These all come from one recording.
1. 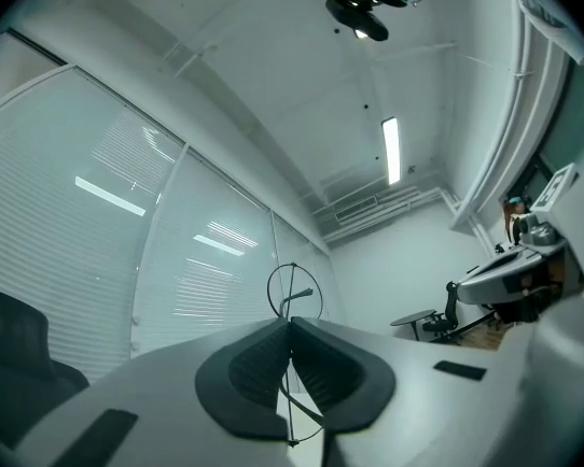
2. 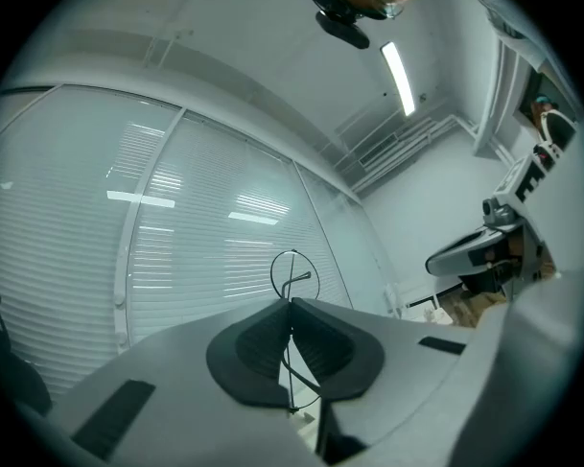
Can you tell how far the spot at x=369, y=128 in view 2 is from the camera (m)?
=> About 2.24 m
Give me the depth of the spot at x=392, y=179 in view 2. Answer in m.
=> About 2.59 m
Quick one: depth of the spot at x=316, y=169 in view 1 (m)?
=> About 2.68 m
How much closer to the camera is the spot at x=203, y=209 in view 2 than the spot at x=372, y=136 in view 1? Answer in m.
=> 1.75 m
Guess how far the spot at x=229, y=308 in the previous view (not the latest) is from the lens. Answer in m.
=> About 0.84 m
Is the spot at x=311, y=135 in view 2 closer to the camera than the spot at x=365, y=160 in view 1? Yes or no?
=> Yes
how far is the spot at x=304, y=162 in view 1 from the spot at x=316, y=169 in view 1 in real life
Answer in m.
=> About 0.29 m
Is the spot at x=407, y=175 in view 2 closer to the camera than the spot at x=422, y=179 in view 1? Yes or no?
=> Yes
